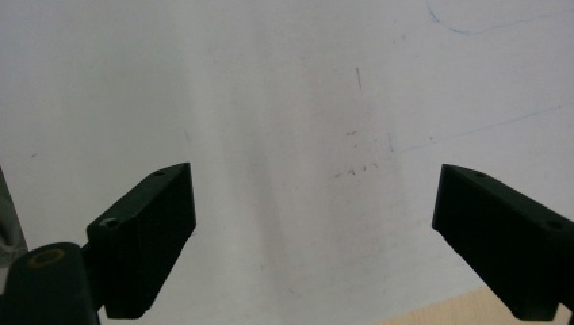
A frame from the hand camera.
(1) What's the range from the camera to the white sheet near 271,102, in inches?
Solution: 8.0
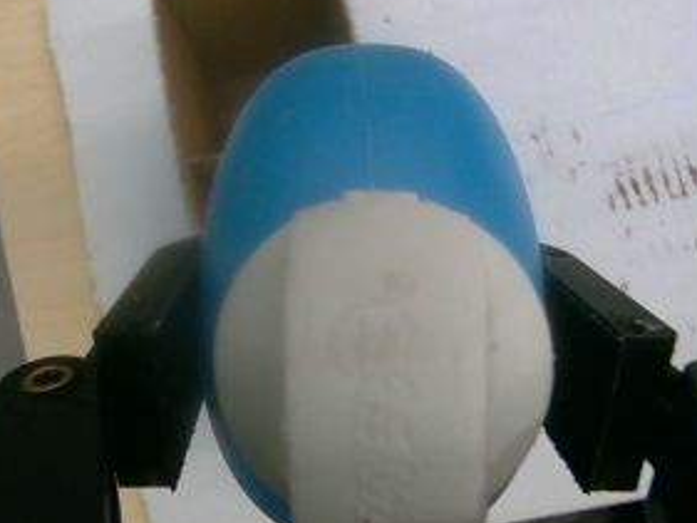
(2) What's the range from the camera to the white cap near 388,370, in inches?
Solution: 2.2
